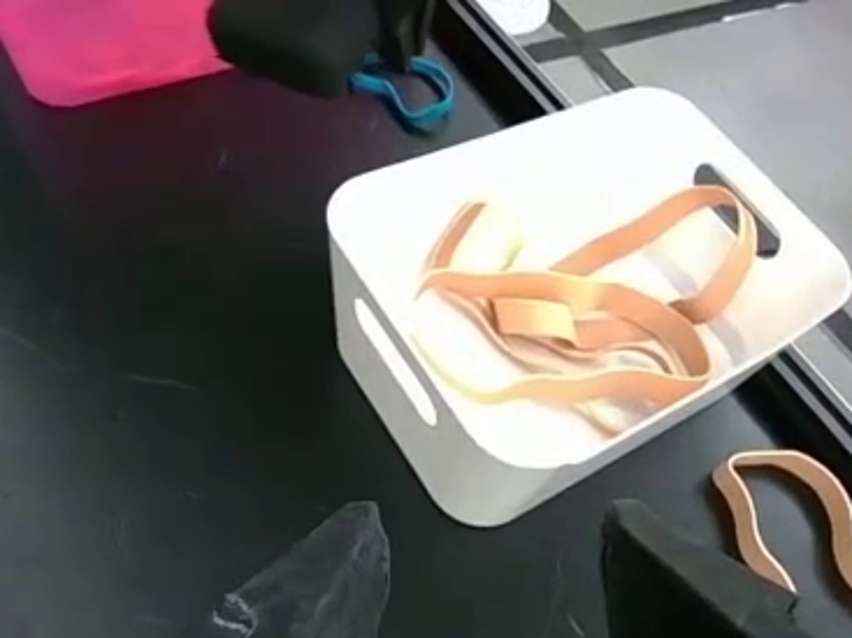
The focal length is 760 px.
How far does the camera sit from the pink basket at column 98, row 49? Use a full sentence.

The distance from the camera to the pink basket at column 98, row 49 is 40.2 centimetres.

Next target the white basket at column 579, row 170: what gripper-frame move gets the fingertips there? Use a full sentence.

For the tool tip to get to the white basket at column 579, row 170, move it 5.8 centimetres right, 3.8 centimetres up and 27.9 centimetres forward.

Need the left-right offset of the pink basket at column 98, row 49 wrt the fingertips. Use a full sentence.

I need to move sideways to line up with the pink basket at column 98, row 49, and the move is 19.0 centimetres left.

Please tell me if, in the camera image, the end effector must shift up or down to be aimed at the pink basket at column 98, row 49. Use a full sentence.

In the wrist camera image, pointing straight at the pink basket at column 98, row 49 requires the gripper to move up.

